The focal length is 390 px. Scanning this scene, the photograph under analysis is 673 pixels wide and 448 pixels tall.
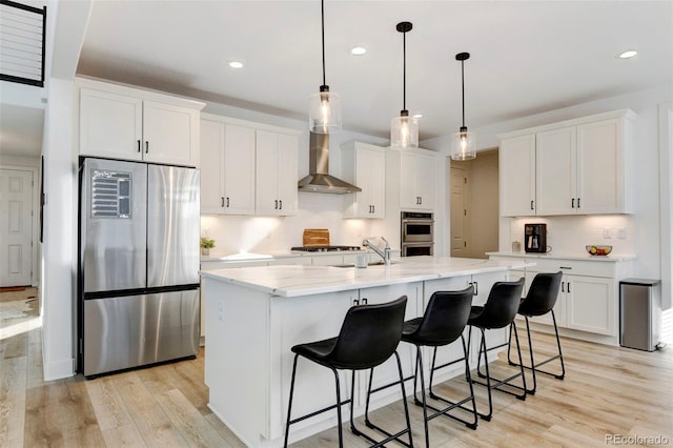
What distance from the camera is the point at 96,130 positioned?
3.35 meters

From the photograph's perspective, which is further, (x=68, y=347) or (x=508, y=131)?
(x=508, y=131)

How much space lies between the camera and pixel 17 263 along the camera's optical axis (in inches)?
299

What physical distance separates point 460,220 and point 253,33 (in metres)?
5.65

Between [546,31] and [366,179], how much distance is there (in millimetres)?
3176

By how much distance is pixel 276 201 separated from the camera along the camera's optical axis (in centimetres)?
492

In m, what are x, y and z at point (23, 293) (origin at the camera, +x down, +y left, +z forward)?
(1.24, 5.55, 6.93)

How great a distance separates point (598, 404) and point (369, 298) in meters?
1.86

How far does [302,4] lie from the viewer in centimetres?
271

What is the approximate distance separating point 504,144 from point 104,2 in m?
4.74

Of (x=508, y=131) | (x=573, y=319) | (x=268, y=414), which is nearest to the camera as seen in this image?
(x=268, y=414)

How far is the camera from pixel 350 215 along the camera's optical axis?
5.95 m

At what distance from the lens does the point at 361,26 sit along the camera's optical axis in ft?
9.78

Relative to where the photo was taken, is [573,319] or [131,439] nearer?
[131,439]

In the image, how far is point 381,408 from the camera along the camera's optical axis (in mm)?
2709

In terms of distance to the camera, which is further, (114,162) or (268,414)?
(114,162)

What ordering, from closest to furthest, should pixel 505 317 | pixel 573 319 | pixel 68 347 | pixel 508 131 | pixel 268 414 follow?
1. pixel 268 414
2. pixel 505 317
3. pixel 68 347
4. pixel 573 319
5. pixel 508 131

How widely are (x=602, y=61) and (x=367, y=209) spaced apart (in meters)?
3.31

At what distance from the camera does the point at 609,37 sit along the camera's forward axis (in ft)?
10.4

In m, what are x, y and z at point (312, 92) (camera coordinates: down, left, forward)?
(-1.49, 0.27, 4.41)

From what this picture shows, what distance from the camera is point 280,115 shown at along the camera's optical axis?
5.32 metres

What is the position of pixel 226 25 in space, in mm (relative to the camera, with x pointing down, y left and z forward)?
(-1520, 843, 2994)

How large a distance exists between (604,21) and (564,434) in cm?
293
